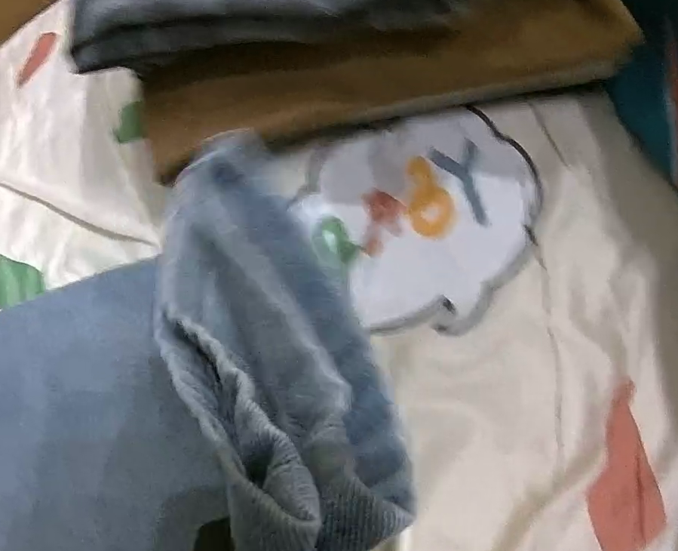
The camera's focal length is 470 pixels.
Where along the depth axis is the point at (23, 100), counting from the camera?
Approximately 38.1 cm
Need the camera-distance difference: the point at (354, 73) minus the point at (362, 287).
Approximately -4.4 cm
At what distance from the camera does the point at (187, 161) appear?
Approximately 22.2 cm
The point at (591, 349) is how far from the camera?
Approximately 21.4 cm
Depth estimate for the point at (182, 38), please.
Approximately 17.3 cm
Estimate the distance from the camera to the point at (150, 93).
Approximately 22.3 cm
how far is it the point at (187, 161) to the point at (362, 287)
Approximately 11.3 cm
